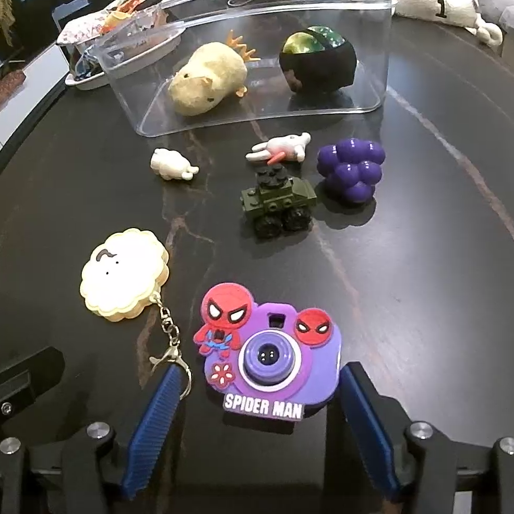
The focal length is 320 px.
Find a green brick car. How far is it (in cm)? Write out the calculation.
Position in the image: (278, 204)
Edges: (243, 207), (313, 191)
Apparent span = √((313 - 243)² + (207 - 191)²) = 72 px
Actual span ≈ 3.9 cm
Depth = focal length · actual span / apparent span = 320 · 3.9 / 72 = 17.3 cm
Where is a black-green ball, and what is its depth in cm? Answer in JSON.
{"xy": [318, 63], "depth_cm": 19.0}
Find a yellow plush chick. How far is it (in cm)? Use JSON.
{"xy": [208, 78], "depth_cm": 20.3}
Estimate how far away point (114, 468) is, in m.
0.064
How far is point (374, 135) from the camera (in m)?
0.209
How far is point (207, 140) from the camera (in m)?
0.235
